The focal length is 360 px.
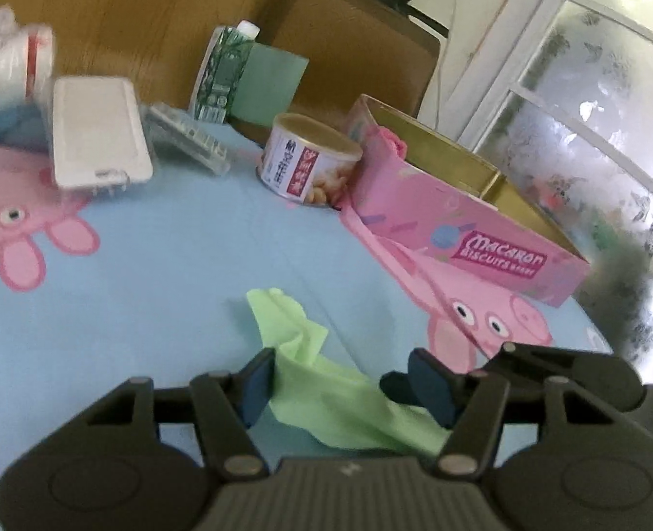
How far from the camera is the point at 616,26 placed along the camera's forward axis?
1.383ft

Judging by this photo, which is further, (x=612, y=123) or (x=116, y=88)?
(x=612, y=123)

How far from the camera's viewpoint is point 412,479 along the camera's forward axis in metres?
0.053

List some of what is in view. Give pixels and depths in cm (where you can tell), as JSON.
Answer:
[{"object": "pink biscuit box", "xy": [468, 234], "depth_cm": 31.9}, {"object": "round can", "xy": [307, 156], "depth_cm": 28.2}, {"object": "green carton", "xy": [224, 68], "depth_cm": 37.2}, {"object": "light green cloth", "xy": [322, 376]}, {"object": "white flat case", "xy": [98, 132], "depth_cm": 19.5}, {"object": "blue cartoon tablecloth", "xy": [146, 288], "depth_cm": 16.7}]

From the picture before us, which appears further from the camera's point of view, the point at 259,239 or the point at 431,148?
the point at 431,148

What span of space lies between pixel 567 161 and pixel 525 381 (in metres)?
0.609

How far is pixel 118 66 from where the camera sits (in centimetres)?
35.0

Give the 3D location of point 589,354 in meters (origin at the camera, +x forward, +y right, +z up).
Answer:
(0.152, 0.139, -0.048)

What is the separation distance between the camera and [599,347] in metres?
0.372

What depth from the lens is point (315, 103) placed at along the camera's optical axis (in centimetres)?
52.2

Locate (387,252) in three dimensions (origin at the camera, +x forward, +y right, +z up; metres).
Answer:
(0.276, 0.047, 0.010)

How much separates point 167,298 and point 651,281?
709 mm

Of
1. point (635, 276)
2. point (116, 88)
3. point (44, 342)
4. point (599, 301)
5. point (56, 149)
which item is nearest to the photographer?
point (44, 342)

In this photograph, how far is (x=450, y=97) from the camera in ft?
2.287

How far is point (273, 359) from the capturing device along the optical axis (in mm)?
127

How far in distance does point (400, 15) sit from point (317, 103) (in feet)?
0.700

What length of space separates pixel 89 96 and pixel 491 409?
29.0 cm

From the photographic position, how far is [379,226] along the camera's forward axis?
0.315 metres
